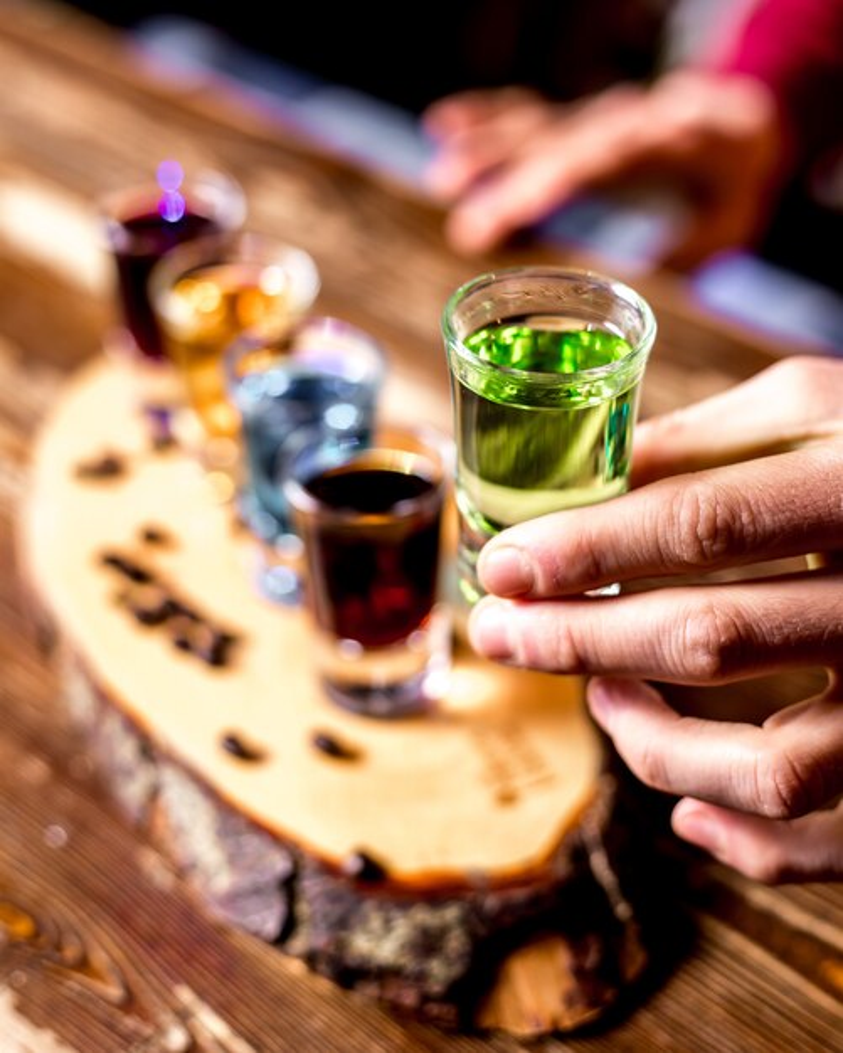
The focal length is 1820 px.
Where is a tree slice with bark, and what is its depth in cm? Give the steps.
Position in the image: (313, 783)
Opposite edges: (31, 500), (611, 1005)
Apparent size = √((611 − 31)² + (1005 − 500)²) = 769 px
Physical size ≈ 19.4 cm
Depth = focal length × physical size ÷ apparent size = 1820 × 19.4 ÷ 769 = 45.9 cm
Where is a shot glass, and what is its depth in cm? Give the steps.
Position in the image: (539, 397)
Opposite edges: (465, 609), (576, 269)
Apparent size = √((576 − 465)² + (609 − 269)²) = 358 px
Physical size ≈ 7.4 cm
Depth = focal length × physical size ÷ apparent size = 1820 × 7.4 ÷ 358 = 37.6 cm
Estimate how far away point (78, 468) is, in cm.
56.0
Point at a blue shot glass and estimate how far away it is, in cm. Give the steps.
Position in the image: (293, 418)
Opposite edges: (263, 592), (323, 317)
Apparent size = √((323 − 263)² + (592 − 317)²) = 281 px
Physical size ≈ 8.2 cm
Depth = focal length × physical size ÷ apparent size = 1820 × 8.2 ÷ 281 = 53.1 cm
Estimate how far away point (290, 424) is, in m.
0.519
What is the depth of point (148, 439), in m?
0.573
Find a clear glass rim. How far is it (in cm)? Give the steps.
Position in the image: (551, 275)
Opposite edges: (441, 315), (657, 325)
Apparent size = √((657 − 441)² + (325 − 315)²) = 216 px
Physical size ≈ 4.4 cm
Depth = focal length × physical size ÷ apparent size = 1820 × 4.4 ÷ 216 = 37.1 cm
